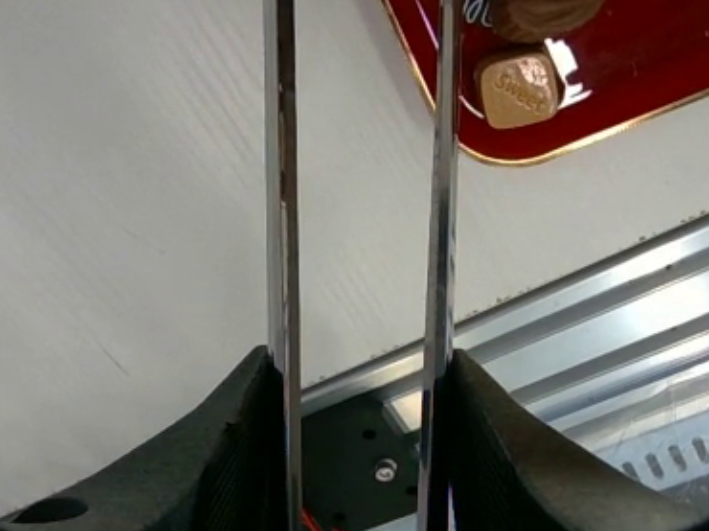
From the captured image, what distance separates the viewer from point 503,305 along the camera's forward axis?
304 millimetres

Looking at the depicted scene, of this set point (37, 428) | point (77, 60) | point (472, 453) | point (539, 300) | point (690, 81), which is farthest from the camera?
point (37, 428)

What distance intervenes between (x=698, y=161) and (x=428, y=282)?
0.11m

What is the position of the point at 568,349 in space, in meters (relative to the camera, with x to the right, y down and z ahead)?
(0.090, 0.035, 0.312)

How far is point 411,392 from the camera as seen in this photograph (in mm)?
330

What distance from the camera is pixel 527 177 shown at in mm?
275

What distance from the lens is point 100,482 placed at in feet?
0.28

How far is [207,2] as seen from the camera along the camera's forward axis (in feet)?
0.83

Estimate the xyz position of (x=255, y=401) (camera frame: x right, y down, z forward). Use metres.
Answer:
(-0.015, 0.021, 0.114)

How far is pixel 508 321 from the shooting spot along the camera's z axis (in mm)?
307

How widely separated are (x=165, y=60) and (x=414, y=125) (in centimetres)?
9.0

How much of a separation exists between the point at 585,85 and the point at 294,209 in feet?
0.38

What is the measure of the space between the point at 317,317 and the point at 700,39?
0.17m

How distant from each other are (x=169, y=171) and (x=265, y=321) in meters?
0.07

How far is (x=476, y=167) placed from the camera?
275 millimetres

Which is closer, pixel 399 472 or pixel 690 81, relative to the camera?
pixel 690 81

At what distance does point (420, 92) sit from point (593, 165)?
2.89 inches

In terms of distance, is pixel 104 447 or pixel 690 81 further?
pixel 104 447

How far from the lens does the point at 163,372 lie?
33.6cm

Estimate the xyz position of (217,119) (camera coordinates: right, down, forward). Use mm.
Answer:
(-49, -52, 273)

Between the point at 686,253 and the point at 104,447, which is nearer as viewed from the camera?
the point at 686,253

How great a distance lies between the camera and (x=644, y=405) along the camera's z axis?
32.4 centimetres

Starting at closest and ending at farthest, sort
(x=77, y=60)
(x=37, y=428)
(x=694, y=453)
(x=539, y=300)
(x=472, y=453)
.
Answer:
1. (x=472, y=453)
2. (x=77, y=60)
3. (x=539, y=300)
4. (x=694, y=453)
5. (x=37, y=428)
